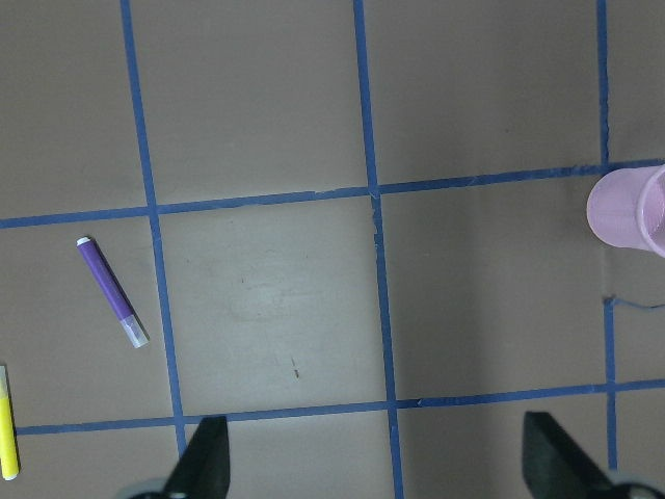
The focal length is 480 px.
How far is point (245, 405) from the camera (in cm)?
54.4
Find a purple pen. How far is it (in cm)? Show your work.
Pixel: (90, 254)
Edges: (82, 238), (142, 345)
Span in pixels = √((142 − 82)² + (345 − 238)²) = 123 px
True span ≈ 13.3 cm
Depth = focal length × true span ÷ span in pixels = 480 × 13.3 ÷ 123 = 51.9 cm
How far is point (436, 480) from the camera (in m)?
0.546
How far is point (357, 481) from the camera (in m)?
0.550
